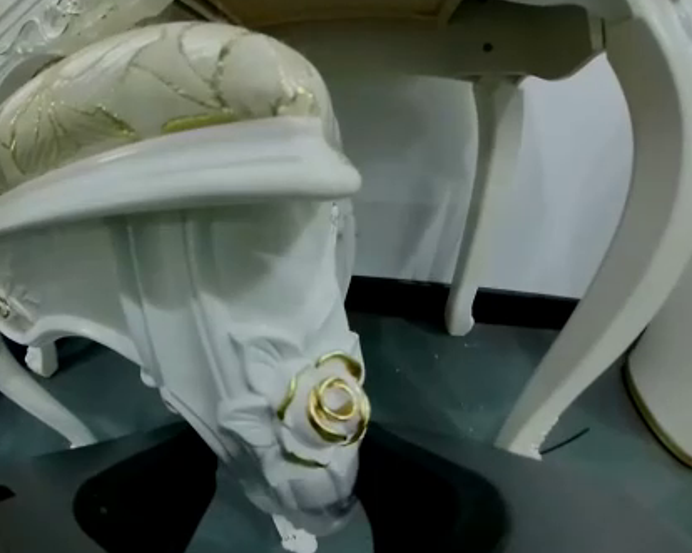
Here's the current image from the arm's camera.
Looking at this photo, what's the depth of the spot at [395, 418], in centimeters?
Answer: 39.2 centimeters
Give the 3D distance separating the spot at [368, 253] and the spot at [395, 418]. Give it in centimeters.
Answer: 37.8 centimeters
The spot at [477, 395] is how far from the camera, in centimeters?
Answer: 42.8 centimeters
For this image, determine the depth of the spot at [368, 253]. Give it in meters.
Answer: 0.631 meters
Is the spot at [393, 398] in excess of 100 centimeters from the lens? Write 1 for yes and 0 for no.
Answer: 0
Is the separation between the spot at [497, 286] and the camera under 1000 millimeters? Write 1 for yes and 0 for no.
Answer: 1
